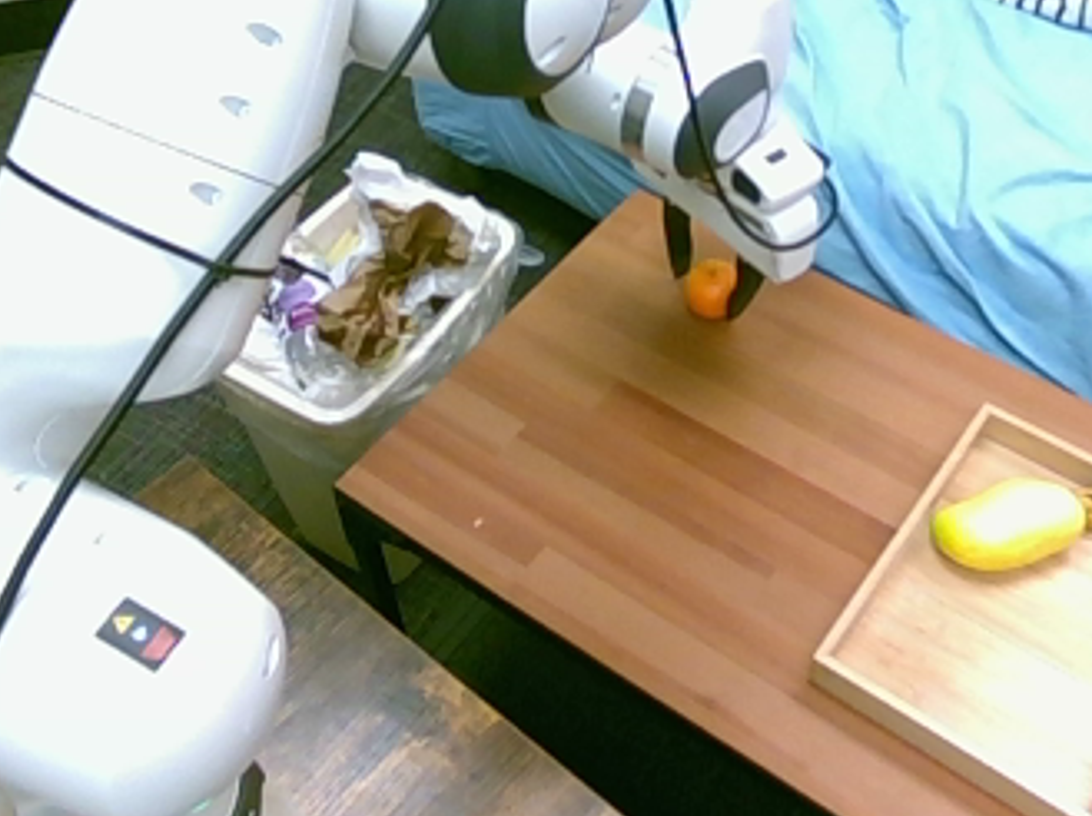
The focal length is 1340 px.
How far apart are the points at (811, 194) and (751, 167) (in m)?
0.062
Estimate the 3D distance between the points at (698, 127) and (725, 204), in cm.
19.2
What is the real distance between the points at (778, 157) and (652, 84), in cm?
15.9
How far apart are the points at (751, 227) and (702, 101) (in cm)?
19.6
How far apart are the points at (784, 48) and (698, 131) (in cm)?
12.4
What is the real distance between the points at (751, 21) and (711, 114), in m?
0.083
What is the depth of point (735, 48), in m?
0.969
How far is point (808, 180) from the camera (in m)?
1.074
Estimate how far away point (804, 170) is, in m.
1.073
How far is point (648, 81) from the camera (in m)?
0.963
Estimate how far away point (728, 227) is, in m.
1.146
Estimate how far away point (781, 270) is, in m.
1.112
